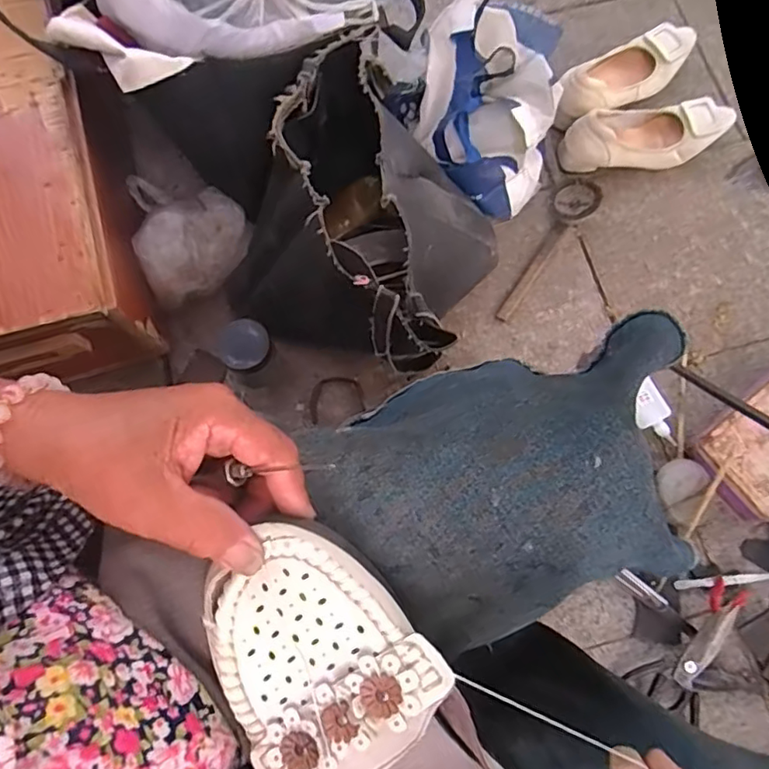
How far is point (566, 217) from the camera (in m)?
0.752
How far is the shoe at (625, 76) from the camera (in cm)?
80.7
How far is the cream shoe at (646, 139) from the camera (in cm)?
78.8
